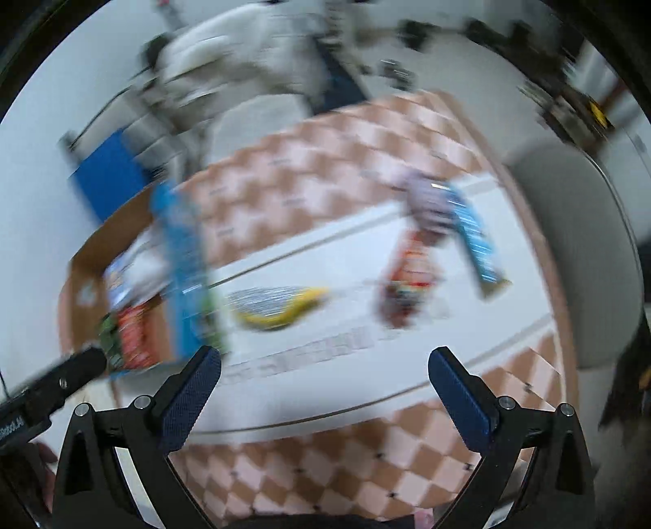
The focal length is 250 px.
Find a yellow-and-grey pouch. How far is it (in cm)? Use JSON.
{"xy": [276, 305], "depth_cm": 33.9}
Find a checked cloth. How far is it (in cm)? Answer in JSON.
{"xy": [309, 467], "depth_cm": 29.7}
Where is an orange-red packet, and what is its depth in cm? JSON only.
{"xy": [407, 280], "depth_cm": 27.9}
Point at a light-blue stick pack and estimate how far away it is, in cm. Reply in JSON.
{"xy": [474, 240], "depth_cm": 29.6}
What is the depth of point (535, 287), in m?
0.28
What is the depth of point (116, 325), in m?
0.36
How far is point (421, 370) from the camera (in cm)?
29.9
